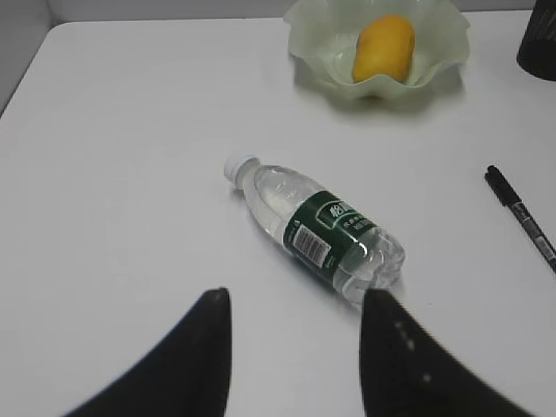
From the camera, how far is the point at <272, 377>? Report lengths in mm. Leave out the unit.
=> 361
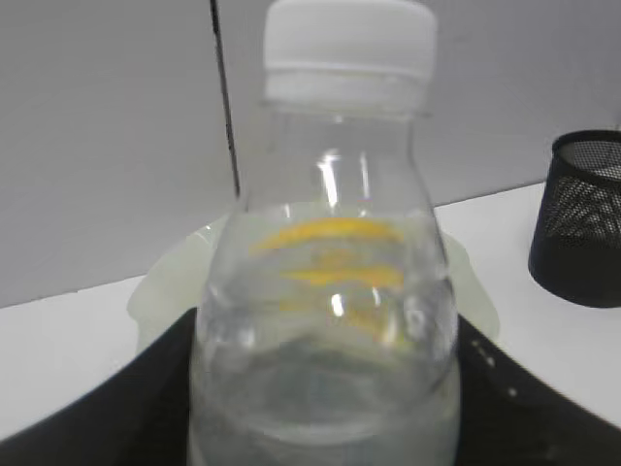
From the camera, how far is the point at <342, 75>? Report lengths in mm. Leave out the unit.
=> 384
